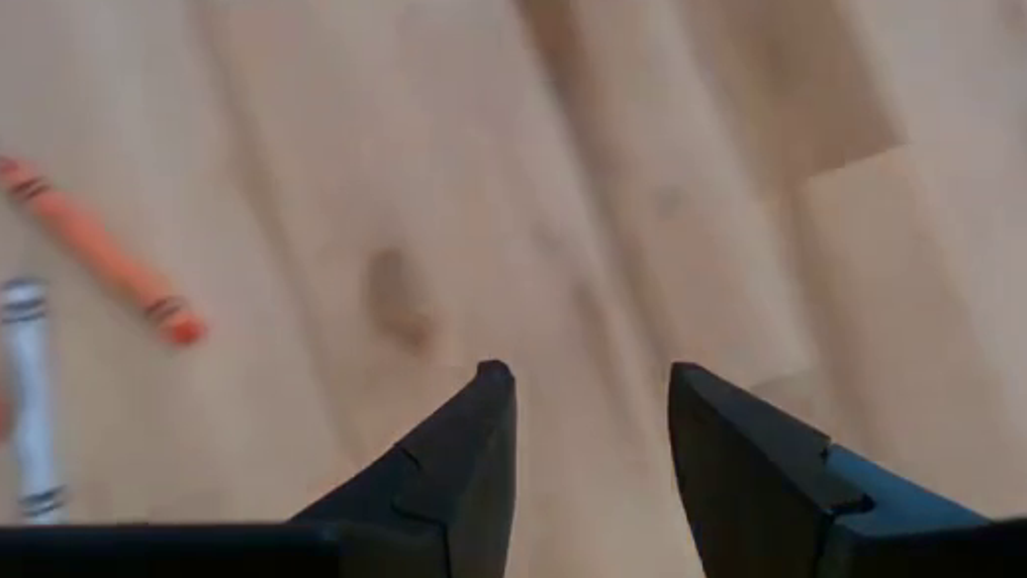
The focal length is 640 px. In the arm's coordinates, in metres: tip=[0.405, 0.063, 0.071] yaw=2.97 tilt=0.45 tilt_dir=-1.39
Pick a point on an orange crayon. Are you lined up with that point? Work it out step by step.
Orange crayon: at (93, 246)
Where the gripper would land: (622, 360)
Offset right in the picture: about -0.164 m
Offset up in the picture: about 0.034 m
Picture right, in the arm's axes = (cos(yaw), sin(yaw)) = (cos(2.97), sin(2.97)) = (-0.985, 0.171)
Picture up, in the arm's axes = (-sin(yaw), cos(yaw)) = (-0.171, -0.985)
Move = offset right * picture right + offset up * picture up = -0.164 * (-0.985, 0.171) + 0.034 * (-0.171, -0.985) = (0.156, -0.062) m
Goal = tip + move = (0.405, 0.063) + (0.156, -0.062) = (0.561, 0.001) m
Distance to move = sqrt(0.156^2 + (-0.062)^2) = 0.168 m
Lined up (within 0.02 m)? 0.168 >= 0.02, so no
